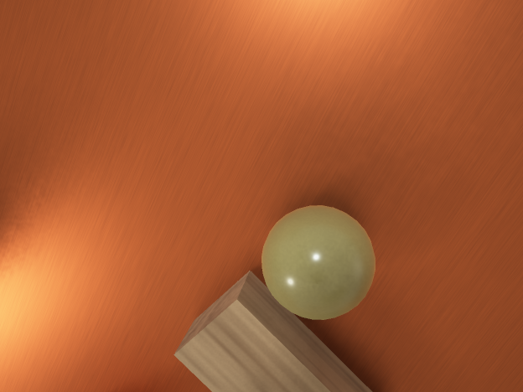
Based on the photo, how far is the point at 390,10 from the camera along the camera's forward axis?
5.80 inches

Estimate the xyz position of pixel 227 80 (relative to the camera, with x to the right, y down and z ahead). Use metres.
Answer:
(-0.013, -0.044, 0.162)

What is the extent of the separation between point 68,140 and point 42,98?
0.020 m

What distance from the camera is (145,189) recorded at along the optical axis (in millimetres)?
179

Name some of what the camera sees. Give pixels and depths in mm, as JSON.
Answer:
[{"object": "block", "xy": [268, 358], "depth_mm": 160}, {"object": "ball", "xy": [318, 262], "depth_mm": 133}]

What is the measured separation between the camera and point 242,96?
16.3cm

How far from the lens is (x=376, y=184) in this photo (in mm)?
163

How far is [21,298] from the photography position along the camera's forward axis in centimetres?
20.2

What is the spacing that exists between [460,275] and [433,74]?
0.252 feet

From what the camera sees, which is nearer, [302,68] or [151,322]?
[302,68]

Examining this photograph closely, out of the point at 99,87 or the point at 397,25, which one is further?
the point at 99,87

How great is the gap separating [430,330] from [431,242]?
1.48 inches

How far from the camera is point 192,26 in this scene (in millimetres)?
159

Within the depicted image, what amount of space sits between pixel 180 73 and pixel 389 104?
79 millimetres

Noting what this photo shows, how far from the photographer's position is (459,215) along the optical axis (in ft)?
0.527

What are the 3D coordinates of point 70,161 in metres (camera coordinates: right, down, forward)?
(-0.080, -0.014, 0.181)

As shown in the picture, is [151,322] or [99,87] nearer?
[99,87]

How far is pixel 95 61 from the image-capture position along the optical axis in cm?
16.8
